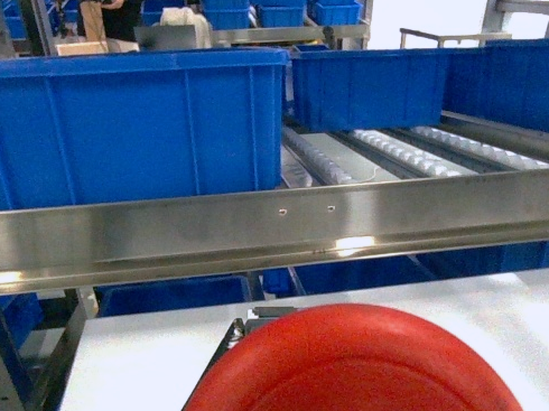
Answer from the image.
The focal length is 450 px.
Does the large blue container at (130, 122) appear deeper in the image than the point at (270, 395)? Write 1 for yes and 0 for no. 1
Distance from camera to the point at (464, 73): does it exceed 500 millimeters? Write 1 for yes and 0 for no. 1
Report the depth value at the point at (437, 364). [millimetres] Around 63 millimeters.
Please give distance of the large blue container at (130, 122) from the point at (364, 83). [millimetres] Around 652 millimeters.
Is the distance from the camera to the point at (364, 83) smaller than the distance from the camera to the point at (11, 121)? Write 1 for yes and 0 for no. 0
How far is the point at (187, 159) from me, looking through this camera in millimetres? Around 501 millimeters.
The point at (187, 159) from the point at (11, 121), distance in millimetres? Around 182 millimeters.
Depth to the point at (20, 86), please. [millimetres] Around 453 millimeters.
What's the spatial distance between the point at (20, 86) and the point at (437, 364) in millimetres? Around 497 millimeters.
